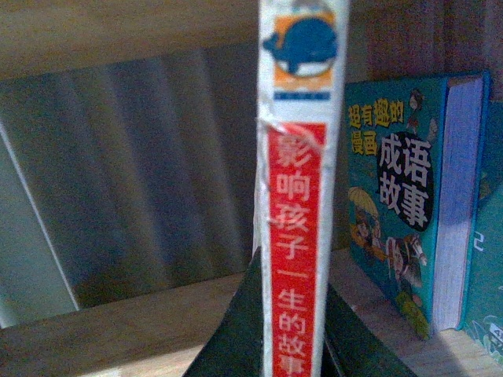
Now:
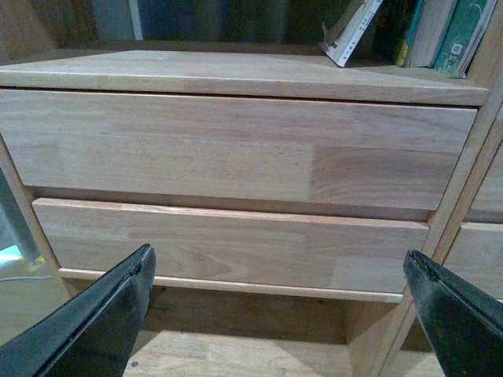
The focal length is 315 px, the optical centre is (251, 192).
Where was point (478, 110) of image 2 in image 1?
out of view
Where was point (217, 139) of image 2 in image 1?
out of view
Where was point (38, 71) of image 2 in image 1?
out of view
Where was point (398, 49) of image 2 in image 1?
[408, 311]
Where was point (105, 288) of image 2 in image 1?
on the gripper
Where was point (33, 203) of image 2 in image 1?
out of view
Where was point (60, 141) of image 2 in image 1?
out of view
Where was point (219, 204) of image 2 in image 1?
out of view
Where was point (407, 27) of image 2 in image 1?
[416, 296]
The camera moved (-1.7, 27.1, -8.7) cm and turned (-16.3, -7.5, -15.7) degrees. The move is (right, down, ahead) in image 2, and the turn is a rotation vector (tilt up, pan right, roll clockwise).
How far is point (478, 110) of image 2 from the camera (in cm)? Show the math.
Same point in image 1: out of view, so can't triangulate
Depth: about 32.8 cm
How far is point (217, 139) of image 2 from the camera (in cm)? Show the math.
Same point in image 1: out of view, so can't triangulate
Depth: about 36.8 cm
